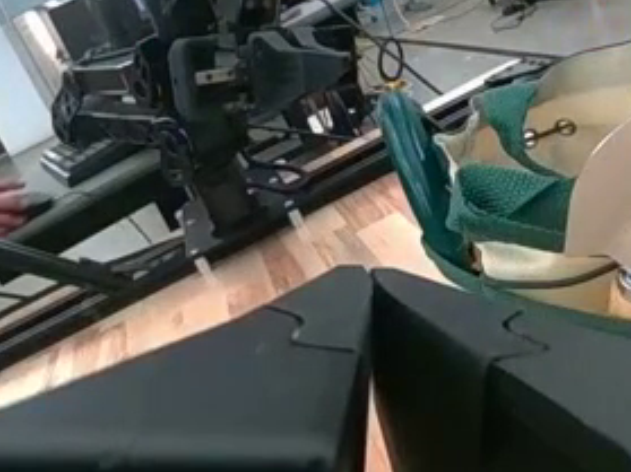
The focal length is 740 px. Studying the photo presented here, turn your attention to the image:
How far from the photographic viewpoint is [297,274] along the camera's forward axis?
648mm

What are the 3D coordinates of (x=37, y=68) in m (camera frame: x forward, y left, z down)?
(4.620, 1.790, -1.076)

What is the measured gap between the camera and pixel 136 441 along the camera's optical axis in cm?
3.9

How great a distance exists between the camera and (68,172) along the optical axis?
115.3 centimetres

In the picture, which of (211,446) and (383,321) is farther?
(383,321)

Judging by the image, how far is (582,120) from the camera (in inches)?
12.32

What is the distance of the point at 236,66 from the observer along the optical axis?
23.43 inches

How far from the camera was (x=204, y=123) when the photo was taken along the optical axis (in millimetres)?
721

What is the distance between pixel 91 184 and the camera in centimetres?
108.5

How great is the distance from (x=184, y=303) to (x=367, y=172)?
0.234 meters

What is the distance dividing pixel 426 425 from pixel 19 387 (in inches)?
27.09

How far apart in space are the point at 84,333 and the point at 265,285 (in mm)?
216

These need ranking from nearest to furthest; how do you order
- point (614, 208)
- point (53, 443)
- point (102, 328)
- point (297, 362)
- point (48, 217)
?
point (53, 443)
point (297, 362)
point (614, 208)
point (102, 328)
point (48, 217)

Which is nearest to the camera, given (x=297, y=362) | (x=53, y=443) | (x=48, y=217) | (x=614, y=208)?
(x=53, y=443)

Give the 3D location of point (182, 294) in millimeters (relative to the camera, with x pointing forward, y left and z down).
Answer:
(724, 131, 56)

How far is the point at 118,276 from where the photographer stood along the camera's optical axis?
0.760m

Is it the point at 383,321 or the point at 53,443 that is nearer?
the point at 53,443

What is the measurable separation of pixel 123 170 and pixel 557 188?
3.006ft

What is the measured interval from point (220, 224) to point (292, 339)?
0.714 m

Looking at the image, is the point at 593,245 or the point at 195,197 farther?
the point at 195,197

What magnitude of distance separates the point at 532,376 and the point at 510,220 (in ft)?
0.674

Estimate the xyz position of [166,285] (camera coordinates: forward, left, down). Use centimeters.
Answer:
(76.2, 15.4, 5.0)

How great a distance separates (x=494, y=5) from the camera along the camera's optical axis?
5153 mm
